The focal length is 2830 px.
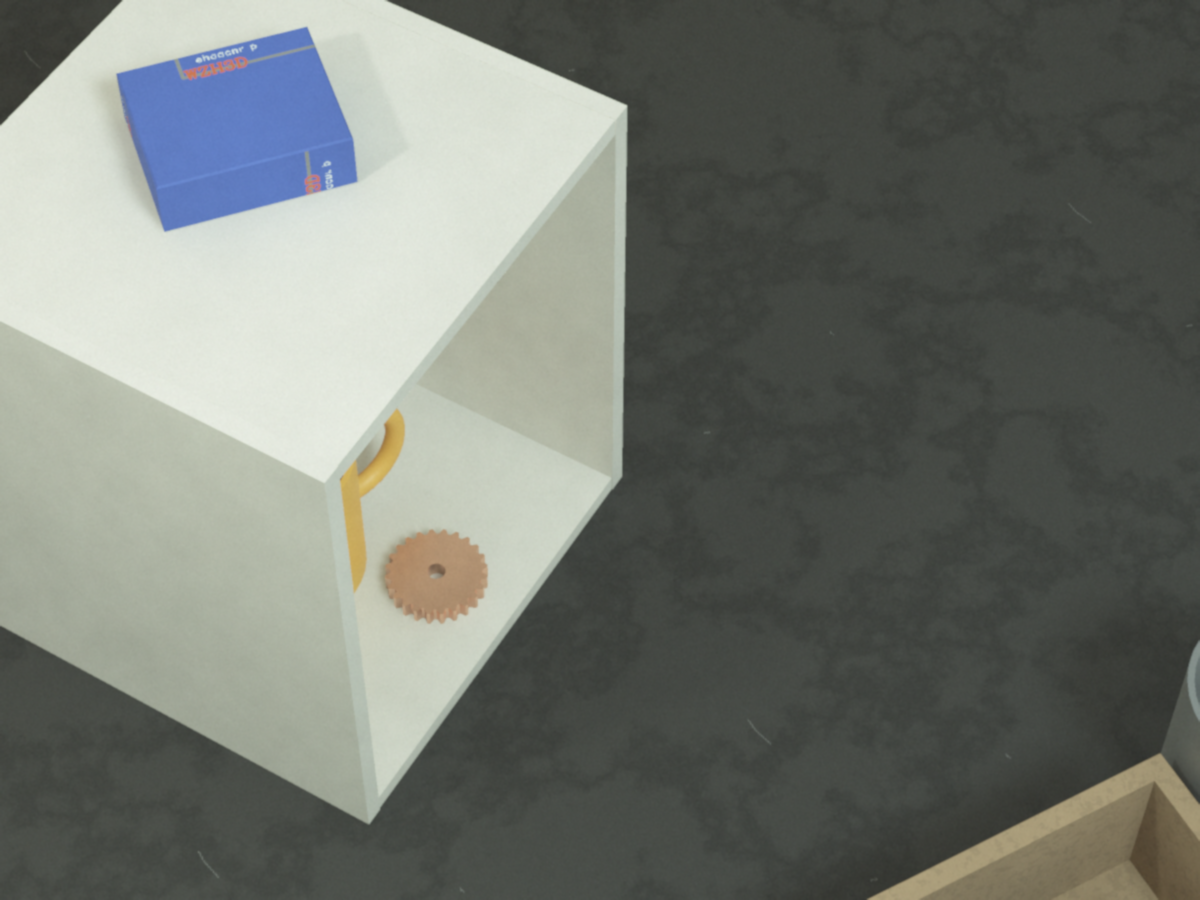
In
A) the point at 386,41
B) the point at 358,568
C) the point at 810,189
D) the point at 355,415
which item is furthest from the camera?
the point at 810,189

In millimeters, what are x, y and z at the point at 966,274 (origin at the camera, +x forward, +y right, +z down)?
(1500, 194, -93)

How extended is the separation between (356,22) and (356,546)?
0.846 ft

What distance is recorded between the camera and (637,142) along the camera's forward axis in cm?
155.6

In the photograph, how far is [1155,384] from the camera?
1457 mm

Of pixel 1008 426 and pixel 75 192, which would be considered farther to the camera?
pixel 1008 426

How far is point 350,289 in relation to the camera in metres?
1.145

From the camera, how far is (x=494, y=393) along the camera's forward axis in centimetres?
141.0

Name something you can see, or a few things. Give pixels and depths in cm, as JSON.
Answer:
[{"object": "gear", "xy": [443, 590], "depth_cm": 135.9}]

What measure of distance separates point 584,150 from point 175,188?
17.2 cm

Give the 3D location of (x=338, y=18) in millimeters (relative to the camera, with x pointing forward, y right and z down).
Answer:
(1236, -114, -188)

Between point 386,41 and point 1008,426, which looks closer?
point 386,41

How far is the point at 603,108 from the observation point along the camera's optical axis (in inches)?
47.41

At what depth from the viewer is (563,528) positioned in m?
1.391

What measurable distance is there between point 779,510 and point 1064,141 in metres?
0.299

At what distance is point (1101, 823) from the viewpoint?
4.065ft

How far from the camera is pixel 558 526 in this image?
4.566 ft

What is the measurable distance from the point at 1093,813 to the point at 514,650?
29.4cm
